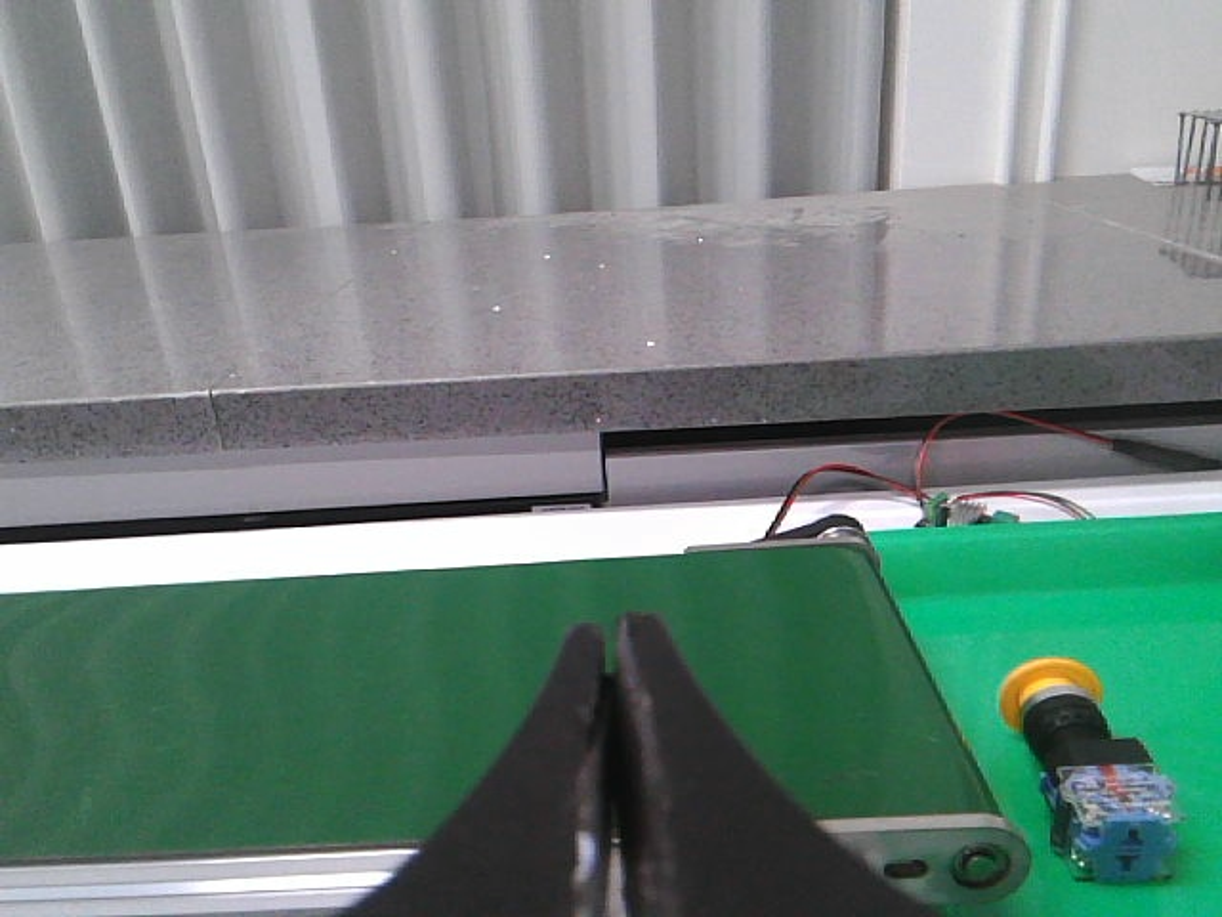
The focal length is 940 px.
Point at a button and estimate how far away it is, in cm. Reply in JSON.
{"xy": [1083, 767], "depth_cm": 32.6}
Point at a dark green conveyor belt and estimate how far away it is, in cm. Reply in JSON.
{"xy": [384, 709], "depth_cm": 32.0}
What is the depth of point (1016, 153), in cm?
106.8
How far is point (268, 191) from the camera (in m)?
1.06
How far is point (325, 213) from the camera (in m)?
1.05
